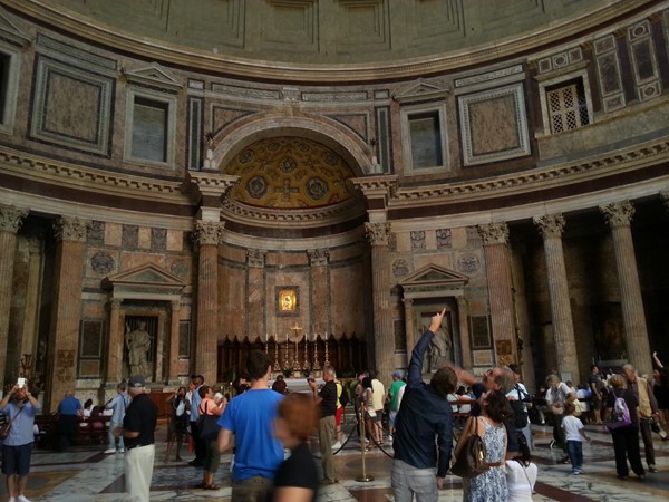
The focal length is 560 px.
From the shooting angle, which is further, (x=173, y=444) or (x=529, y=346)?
(x=529, y=346)

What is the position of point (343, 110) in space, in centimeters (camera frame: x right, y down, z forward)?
(40, -589, 2350)

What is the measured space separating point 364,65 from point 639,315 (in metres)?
14.3

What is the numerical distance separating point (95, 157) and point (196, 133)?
3943mm

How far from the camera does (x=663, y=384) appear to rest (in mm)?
11297

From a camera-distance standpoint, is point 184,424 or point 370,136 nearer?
point 184,424

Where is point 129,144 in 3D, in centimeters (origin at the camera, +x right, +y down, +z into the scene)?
(-767, -399, 2092)

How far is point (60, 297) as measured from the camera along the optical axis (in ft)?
60.2

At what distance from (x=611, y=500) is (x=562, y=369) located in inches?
535

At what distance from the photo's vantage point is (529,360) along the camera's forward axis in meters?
22.0

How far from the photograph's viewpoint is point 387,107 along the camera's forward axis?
23.5 metres

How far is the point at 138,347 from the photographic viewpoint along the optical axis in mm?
19359

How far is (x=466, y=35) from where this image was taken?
2364 centimetres

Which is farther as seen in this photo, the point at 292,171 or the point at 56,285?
the point at 292,171

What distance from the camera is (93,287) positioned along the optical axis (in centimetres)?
1919

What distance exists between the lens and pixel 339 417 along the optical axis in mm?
12797

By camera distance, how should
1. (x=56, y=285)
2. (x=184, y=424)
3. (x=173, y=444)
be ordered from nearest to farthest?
(x=184, y=424) → (x=173, y=444) → (x=56, y=285)

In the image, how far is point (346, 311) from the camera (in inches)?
932

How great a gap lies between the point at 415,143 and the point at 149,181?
10.8 meters

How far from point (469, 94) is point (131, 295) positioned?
15252 millimetres

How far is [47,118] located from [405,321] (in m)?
14.6

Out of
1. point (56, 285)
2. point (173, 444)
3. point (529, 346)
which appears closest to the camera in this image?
point (173, 444)

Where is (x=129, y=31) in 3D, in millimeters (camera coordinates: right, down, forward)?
(-7885, -8443, 21500)
